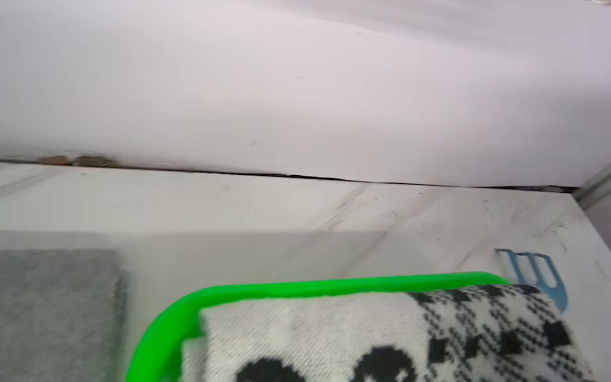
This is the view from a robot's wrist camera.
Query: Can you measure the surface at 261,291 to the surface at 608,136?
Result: Around 23.3 in.
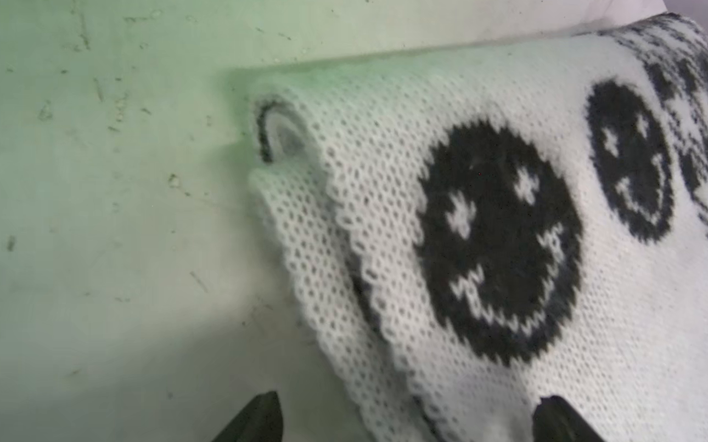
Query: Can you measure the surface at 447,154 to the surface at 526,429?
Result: Around 2.8 in.
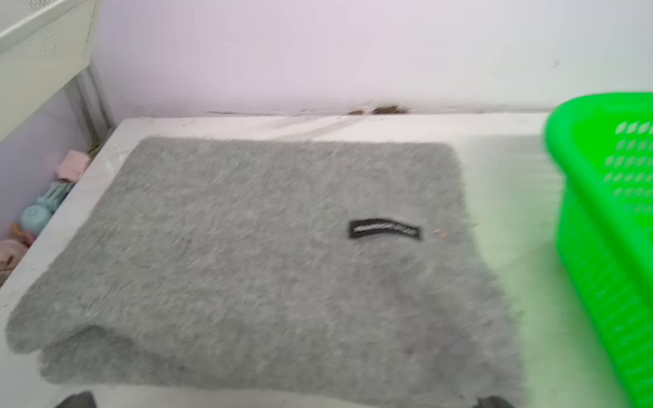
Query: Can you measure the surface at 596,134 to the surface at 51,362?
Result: Around 15.7 in.
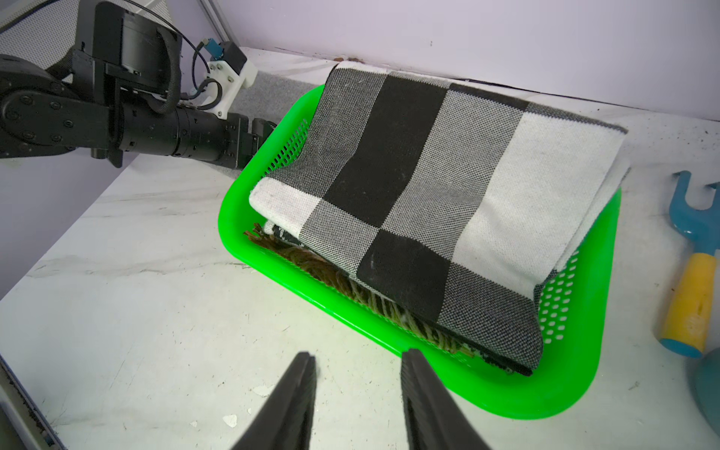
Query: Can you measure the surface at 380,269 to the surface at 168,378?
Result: Around 12.2 in.
